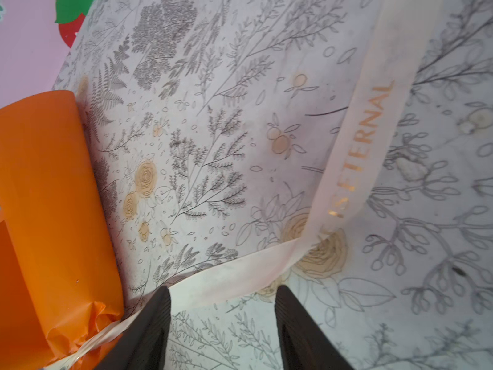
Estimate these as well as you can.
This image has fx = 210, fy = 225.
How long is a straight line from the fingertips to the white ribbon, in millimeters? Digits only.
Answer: 164
